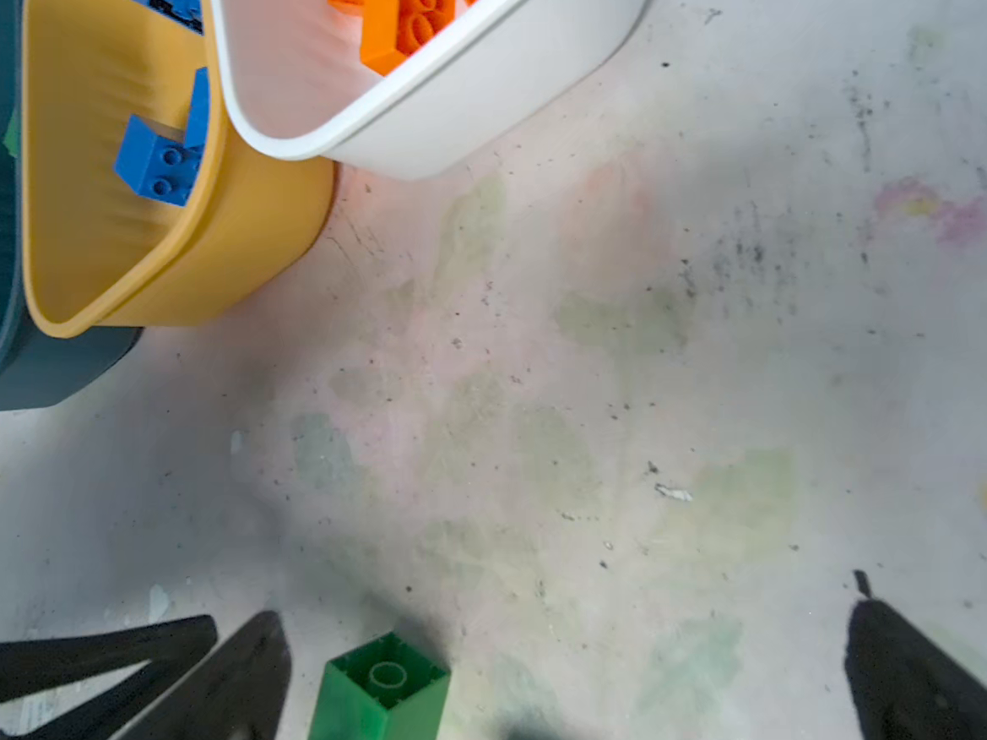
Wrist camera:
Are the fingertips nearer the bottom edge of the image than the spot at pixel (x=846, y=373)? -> Yep.
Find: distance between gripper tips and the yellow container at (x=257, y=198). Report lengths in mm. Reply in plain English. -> Roughly 206 mm.
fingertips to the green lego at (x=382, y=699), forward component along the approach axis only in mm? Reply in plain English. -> 54 mm.
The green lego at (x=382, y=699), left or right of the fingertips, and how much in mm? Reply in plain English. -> Just about 58 mm to the left.
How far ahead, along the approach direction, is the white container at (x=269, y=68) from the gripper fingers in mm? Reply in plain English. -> Something like 182 mm.
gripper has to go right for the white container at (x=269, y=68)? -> Nope
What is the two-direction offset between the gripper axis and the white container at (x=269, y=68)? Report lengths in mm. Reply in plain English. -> It's 113 mm to the left and 64 mm up in the gripper's frame.
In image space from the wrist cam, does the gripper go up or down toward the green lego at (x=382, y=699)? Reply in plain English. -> Camera frame says down.
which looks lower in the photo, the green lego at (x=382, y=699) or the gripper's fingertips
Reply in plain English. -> In the photo, the green lego at (x=382, y=699) appears lower than the gripper's fingertips.
